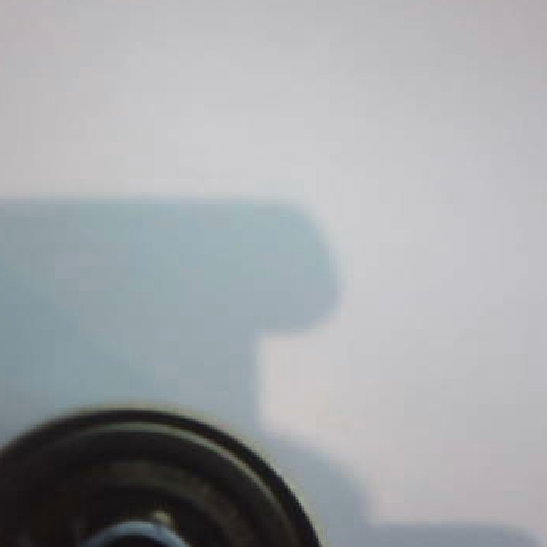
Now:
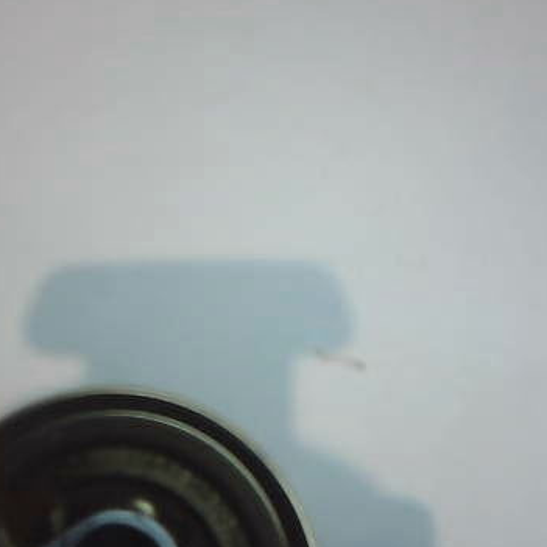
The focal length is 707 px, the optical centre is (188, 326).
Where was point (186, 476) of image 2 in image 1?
moved
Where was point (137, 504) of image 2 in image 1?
moved
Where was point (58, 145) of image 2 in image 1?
out of view
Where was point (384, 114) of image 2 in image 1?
out of view
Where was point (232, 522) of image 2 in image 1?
moved
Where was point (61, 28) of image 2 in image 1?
out of view
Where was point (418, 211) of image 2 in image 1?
out of view
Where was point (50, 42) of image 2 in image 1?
out of view
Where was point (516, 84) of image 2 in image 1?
out of view
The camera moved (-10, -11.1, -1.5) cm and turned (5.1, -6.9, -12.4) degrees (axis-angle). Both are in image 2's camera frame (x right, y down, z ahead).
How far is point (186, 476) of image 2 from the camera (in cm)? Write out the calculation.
Same point in image 1: it moved, so can't triangulate
Depth by eye ≈ 9.2 cm
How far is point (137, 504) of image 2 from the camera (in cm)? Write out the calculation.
Same point in image 1: it moved, so can't triangulate
Depth by eye ≈ 8.9 cm
